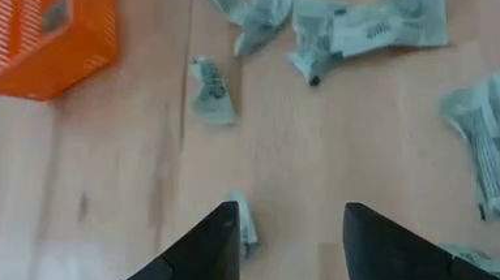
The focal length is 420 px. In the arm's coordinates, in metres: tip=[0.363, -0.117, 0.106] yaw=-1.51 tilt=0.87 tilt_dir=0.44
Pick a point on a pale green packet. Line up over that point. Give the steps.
Pale green packet: pixel (475, 112)
Spot straight below the gripper: (367, 274)
Offset right in the picture ≈ 0.057 m
Offset up in the picture ≈ 0.065 m
Picture right, in the arm's axes = (cos(yaw), sin(yaw)) = (cos(-1.51), sin(-1.51)) = (0.061, -0.998)
Picture up, in the arm's axes = (-sin(yaw), cos(yaw)) = (0.998, 0.061)
Move = offset right × picture right + offset up × picture up = 0.057 × (0.061, -0.998) + 0.065 × (0.998, 0.061) = (0.068, -0.053) m
New position = tip + move = (0.363, -0.117) + (0.068, -0.053) = (0.431, -0.170) m
Length of the move = √(0.068² + (-0.053)²) = 0.086 m
Lined up to begin with (within 0.02 m)? 0.086 ≥ 0.02, so no
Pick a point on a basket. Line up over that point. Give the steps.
Basket: pixel (31, 52)
Spot straight below the gripper: (367, 274)
Offset right in the picture ≈ -0.203 m
Offset up in the picture ≈ 0.155 m
Picture right, in the arm's axes = (cos(yaw), sin(yaw)) = (cos(-1.51), sin(-1.51)) = (0.061, -0.998)
Picture up, in the arm's axes = (-sin(yaw), cos(yaw)) = (0.998, 0.061)
Move = offset right × picture right + offset up × picture up = -0.203 × (0.061, -0.998) + 0.155 × (0.998, 0.061) = (0.142, 0.212) m
New position = tip + move = (0.363, -0.117) + (0.142, 0.212) = (0.505, 0.095) m
Length of the move = √(0.142² + 0.212²) = 0.255 m
Lined up to begin with (within 0.02 m)? 0.255 ≥ 0.02, so no
